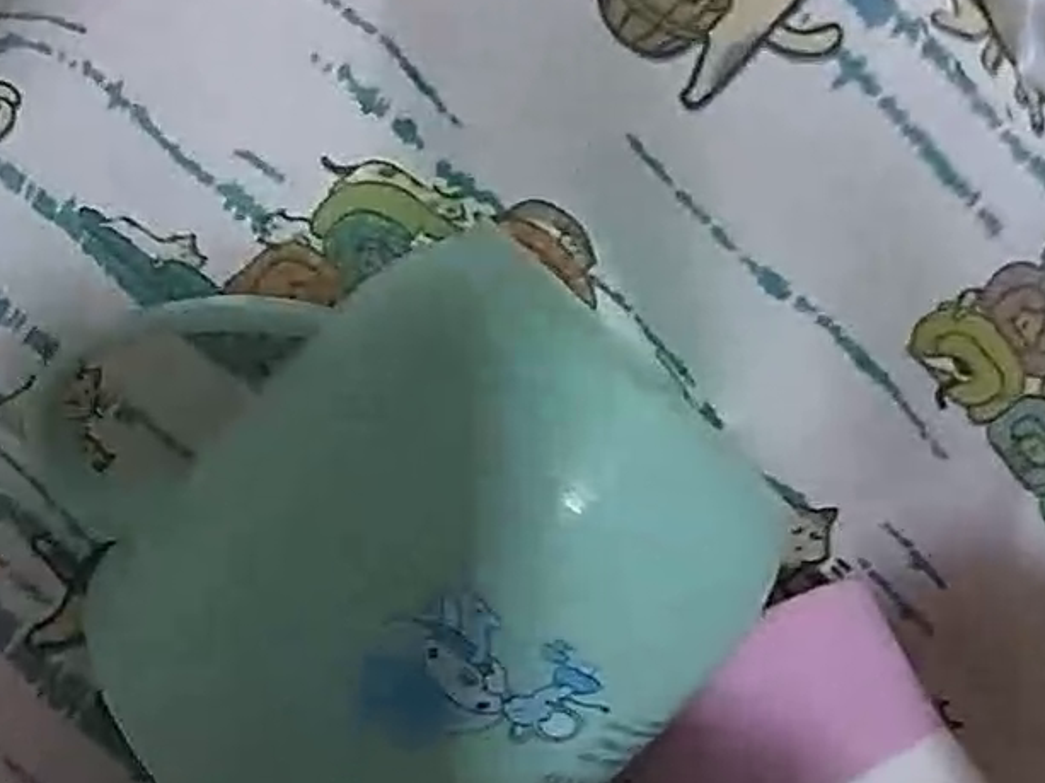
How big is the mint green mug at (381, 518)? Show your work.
True size ≈ 9.1 cm
Edge pixels: (140, 761), (588, 312)
Apparent size = √((588 − 140)² + (761 − 312)²) = 634 px
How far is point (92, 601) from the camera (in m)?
0.16
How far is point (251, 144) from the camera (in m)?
0.18
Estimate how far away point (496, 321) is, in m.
0.14
